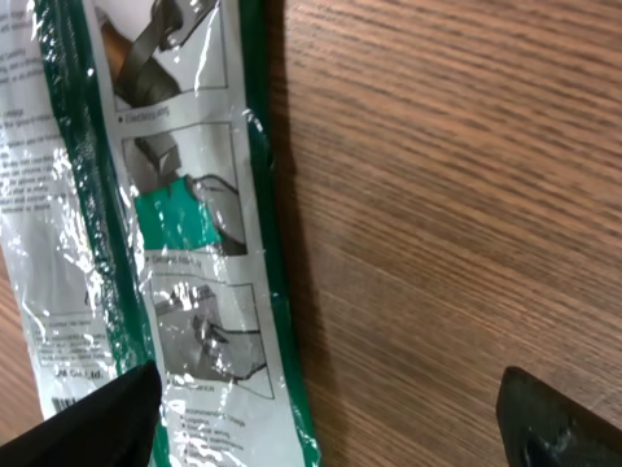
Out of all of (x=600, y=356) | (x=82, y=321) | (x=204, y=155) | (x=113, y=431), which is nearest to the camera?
(x=113, y=431)

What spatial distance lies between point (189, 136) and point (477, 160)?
0.269 feet

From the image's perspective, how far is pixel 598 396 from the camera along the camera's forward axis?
0.348ft

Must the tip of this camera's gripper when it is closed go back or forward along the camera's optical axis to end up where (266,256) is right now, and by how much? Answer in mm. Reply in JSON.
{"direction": "forward", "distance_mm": 33}

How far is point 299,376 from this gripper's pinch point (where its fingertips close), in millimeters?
47

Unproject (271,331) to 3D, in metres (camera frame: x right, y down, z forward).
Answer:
(-0.012, 0.031, 0.132)

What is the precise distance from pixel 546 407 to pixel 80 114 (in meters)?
0.159

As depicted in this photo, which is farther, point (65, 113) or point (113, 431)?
point (65, 113)

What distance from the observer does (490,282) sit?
0.366 feet

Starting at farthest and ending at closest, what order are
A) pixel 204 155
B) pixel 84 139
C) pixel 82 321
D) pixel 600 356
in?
pixel 82 321 > pixel 84 139 > pixel 204 155 > pixel 600 356

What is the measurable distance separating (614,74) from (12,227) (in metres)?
0.210

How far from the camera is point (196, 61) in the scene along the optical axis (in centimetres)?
12.0

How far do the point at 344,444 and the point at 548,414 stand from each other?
89 millimetres

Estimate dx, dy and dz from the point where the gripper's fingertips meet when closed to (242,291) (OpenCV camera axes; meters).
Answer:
(-0.025, -0.017, 0.035)

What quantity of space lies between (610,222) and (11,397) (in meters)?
0.285

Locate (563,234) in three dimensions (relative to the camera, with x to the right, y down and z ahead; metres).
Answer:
(0.063, 0.000, 0.101)

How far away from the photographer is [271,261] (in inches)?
5.08

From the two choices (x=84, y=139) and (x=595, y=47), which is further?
(x=84, y=139)

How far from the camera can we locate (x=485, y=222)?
109mm

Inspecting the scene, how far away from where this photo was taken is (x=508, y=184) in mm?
104

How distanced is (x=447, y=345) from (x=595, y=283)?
1.65 inches

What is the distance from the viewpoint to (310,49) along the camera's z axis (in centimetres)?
11.9

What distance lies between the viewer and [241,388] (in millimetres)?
142

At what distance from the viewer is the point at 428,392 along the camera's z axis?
0.126m

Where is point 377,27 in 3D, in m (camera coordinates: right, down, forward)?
(0.018, -0.054, 0.110)

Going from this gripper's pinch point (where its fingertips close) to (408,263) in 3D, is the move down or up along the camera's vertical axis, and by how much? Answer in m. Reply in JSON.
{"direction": "up", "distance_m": 0.026}
